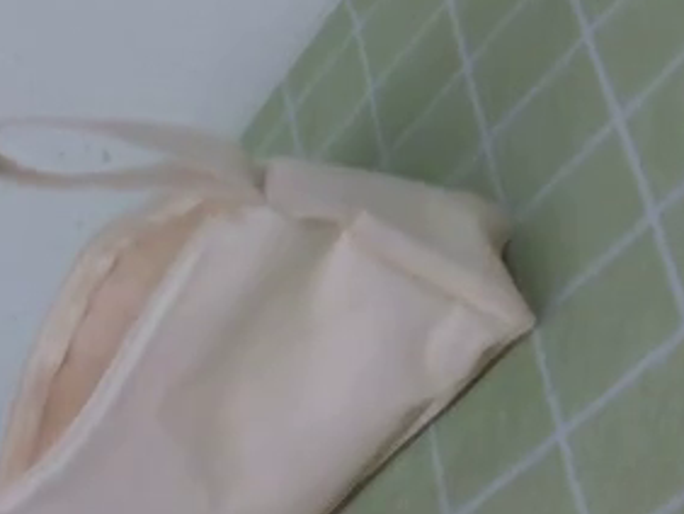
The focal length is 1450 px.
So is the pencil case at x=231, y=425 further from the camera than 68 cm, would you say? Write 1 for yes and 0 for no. 0
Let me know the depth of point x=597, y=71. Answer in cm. approx. 43.5 cm
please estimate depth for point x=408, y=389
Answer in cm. approx. 41.8 cm
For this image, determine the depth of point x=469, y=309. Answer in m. approx. 0.402 m
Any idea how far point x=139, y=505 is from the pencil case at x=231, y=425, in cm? approx. 4.2 cm
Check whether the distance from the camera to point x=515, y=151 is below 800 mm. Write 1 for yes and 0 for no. 1
